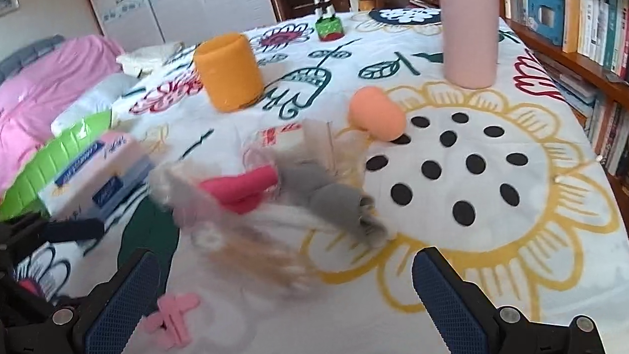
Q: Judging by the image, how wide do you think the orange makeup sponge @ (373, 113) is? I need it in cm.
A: 3.4 cm
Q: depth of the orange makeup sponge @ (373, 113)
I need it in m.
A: 0.242 m
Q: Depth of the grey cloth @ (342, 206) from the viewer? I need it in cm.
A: 16.7 cm
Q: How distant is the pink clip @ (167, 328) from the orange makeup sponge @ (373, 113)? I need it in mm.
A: 220 mm
